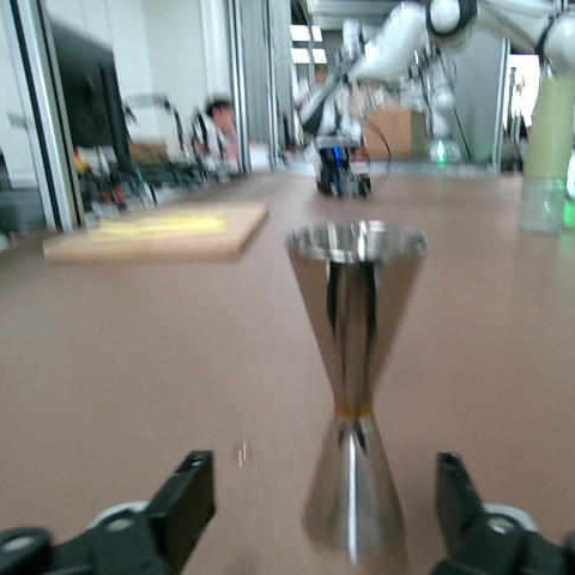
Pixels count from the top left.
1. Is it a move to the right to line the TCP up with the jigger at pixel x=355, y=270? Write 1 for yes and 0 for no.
1
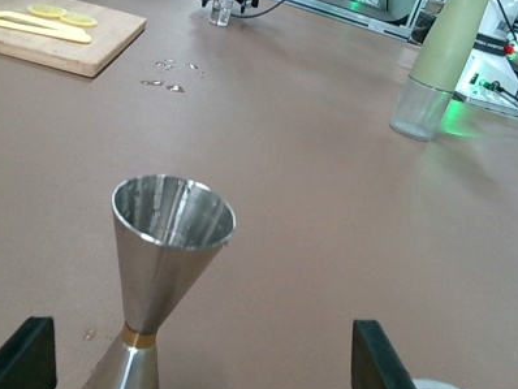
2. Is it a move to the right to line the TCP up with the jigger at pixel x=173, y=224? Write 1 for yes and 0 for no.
0
